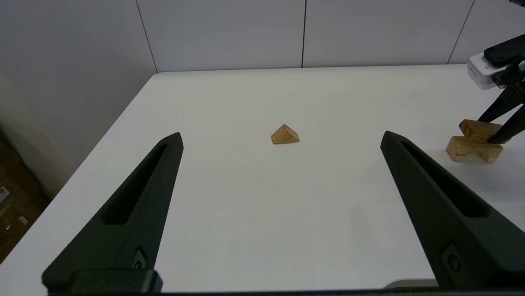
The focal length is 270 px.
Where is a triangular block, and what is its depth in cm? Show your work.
Position in the image: (285, 134)
Endpoints: (271, 136), (296, 132)
Size in the image = √((296 - 271)² + (136 - 132)²) = 25 px
Real size ≈ 4.4 cm
Depth = focal length · real size / size in the image = 270 · 4.4 / 25 = 47.5 cm
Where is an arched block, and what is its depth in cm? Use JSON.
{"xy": [472, 149], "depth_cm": 39.8}
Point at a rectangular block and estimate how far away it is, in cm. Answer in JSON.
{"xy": [475, 128], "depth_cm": 39.2}
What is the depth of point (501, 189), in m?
0.372
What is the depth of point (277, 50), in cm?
68.6
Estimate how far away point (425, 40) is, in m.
0.674
